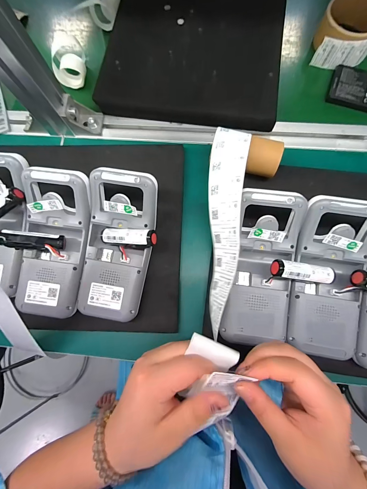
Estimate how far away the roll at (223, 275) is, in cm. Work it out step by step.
Edges: (219, 128), (219, 421)
Real size: about 30.8 cm
Apparent size = 421 - 128 = 293 px
Focal length: about 230 px
Distance from the camera = focal length * real size / apparent size = 230 * 30.8 / 293 = 24.2 cm
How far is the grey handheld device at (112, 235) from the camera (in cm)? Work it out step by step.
Edges: (126, 170), (112, 320)
Real size: about 17.8 cm
Apparent size = sqrt((126 - 112)^2 + (320 - 170)^2) = 151 px
Distance from the camera = focal length * real size / apparent size = 230 * 17.8 / 151 = 27.1 cm
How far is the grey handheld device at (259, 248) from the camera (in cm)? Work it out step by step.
Edges: (276, 190), (251, 345)
Real size: about 17.5 cm
Apparent size = sqrt((276 - 251)^2 + (345 - 190)^2) = 157 px
Distance from the camera = focal length * real size / apparent size = 230 * 17.5 / 157 = 25.6 cm
